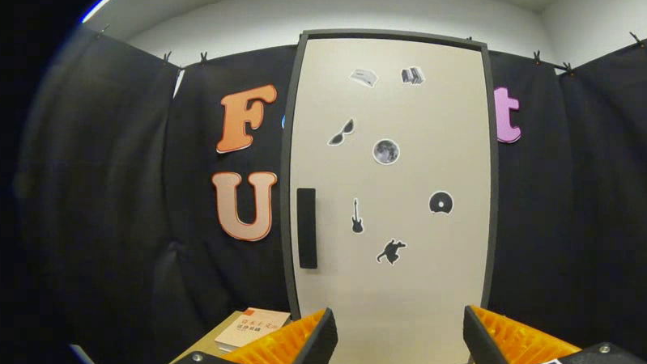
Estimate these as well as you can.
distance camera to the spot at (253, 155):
99.7 centimeters
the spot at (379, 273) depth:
34.8 centimeters
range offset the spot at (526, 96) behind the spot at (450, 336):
50.8 centimeters
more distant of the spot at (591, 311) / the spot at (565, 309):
the spot at (565, 309)
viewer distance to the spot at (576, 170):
71.1 centimeters
